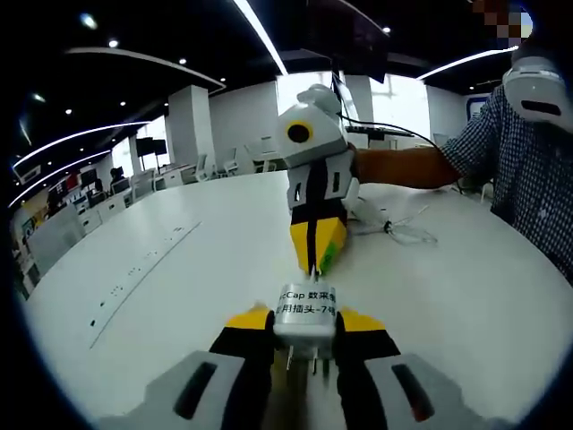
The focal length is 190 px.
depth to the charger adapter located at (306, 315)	9 cm.
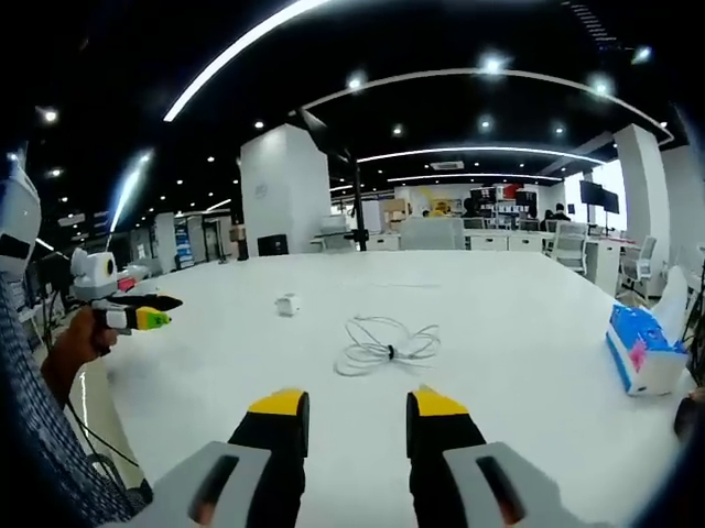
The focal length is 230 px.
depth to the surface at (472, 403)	17 cm.
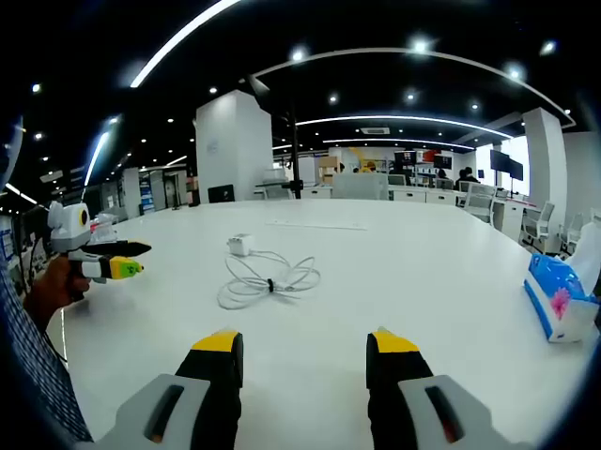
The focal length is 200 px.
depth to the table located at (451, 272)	24 cm.
